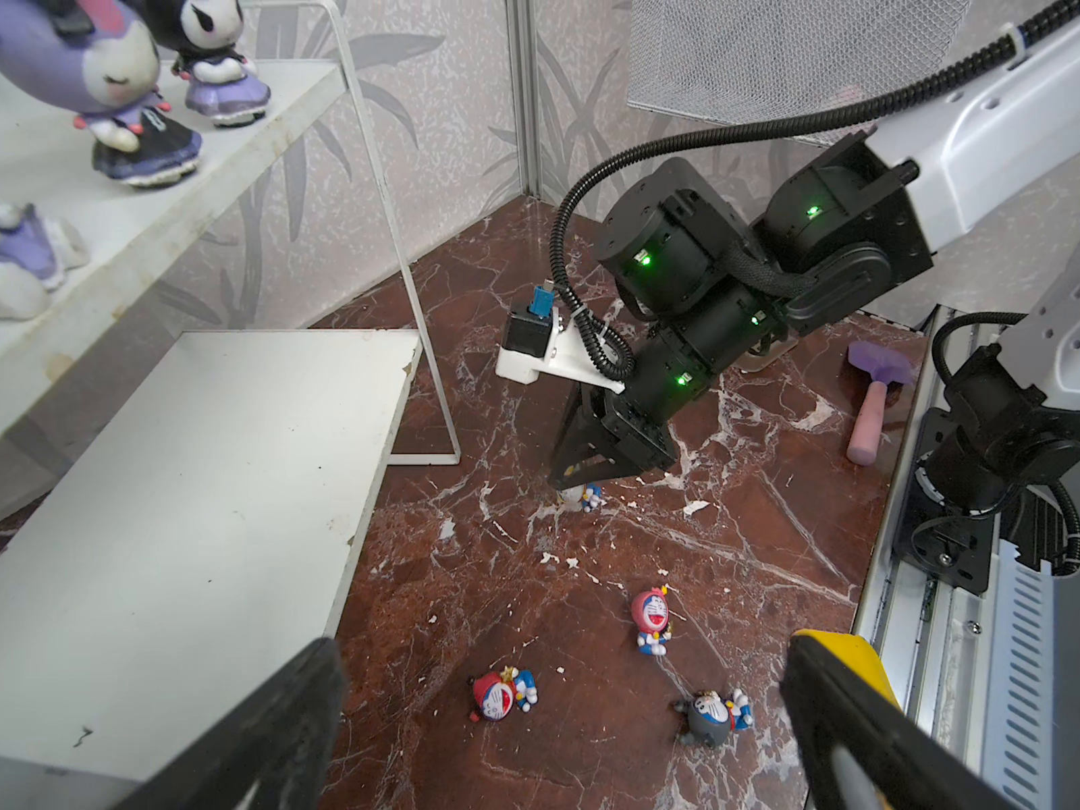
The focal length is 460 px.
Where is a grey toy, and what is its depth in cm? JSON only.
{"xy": [716, 715], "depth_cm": 31.5}
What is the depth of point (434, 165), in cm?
75.1
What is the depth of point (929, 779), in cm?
5.9
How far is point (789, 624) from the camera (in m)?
0.38
